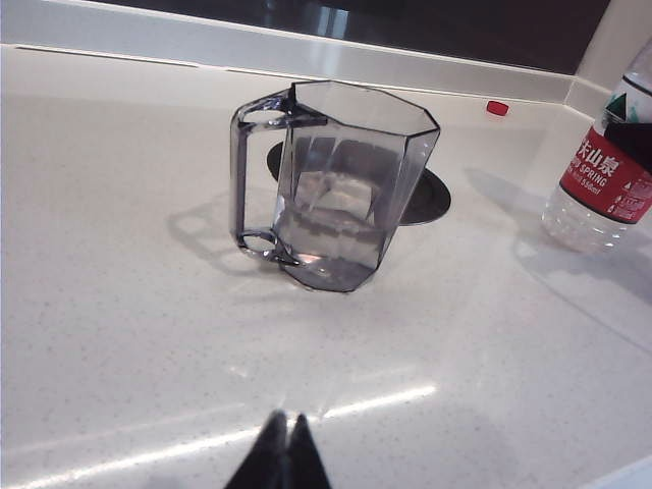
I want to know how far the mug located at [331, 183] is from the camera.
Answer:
~23.5cm
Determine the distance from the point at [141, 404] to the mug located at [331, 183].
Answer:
~13.1cm
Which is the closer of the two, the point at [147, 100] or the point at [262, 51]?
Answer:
the point at [147, 100]
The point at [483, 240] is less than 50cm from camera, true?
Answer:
yes
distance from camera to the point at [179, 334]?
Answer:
~21.9cm
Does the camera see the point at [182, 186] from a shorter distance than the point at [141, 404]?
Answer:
no
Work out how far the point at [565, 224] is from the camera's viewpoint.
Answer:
~38.2cm
